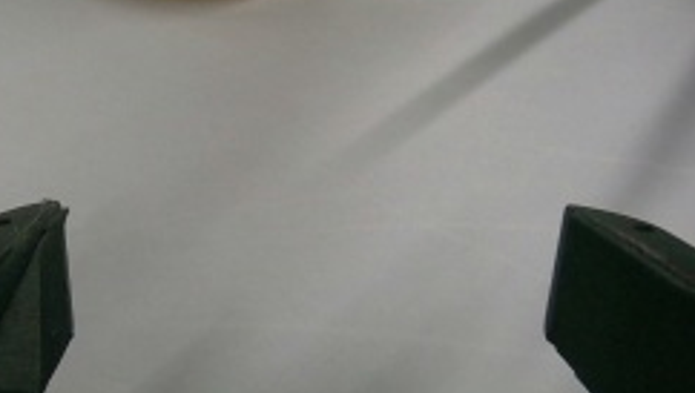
### Find the distance between the spot at 670,18 and the camera.
About 0.215 meters.

### Please identify which of the spot at 366,380 and the spot at 282,81 is nearest the camera.
The spot at 366,380.

### Where along the depth axis is the spot at 561,87, counting from the camera?
About 0.189 meters.

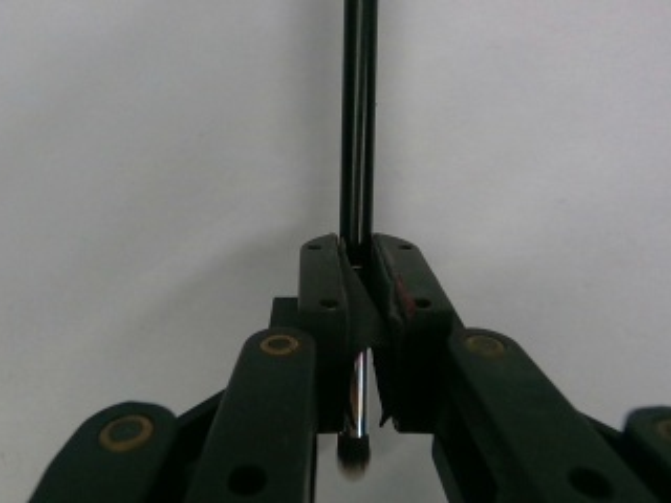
### Find the distance between the spot at 596,313 and the camera.
About 0.126 meters.

### Please identify which of the spot at 181,292 and the spot at 428,279 is nearest the camera.
The spot at 428,279.

### Where along the depth axis is the spot at 514,447, counting from the camera?
About 0.054 meters.

